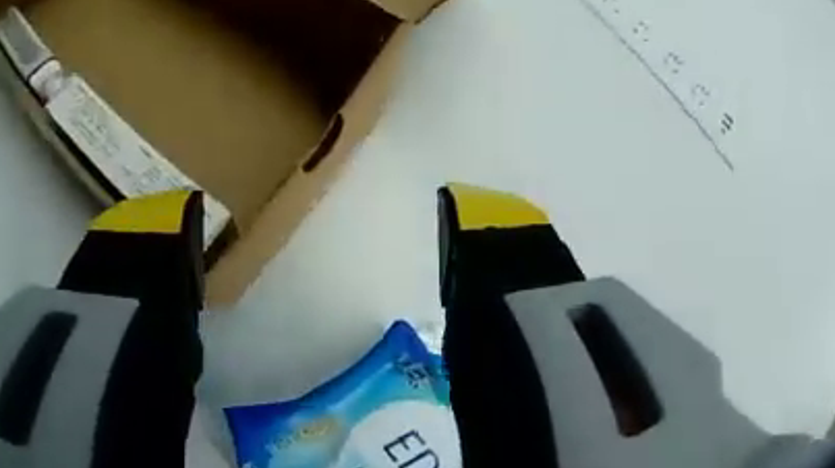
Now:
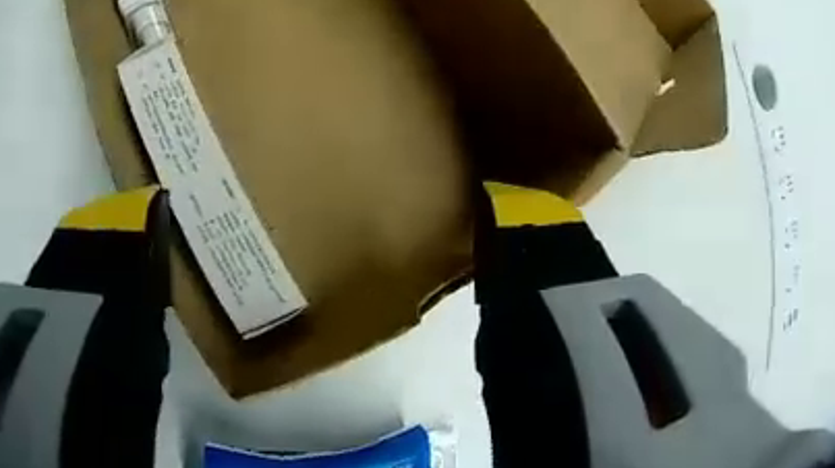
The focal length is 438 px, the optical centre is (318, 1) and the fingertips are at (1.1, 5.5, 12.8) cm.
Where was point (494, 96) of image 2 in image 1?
[322, 49]
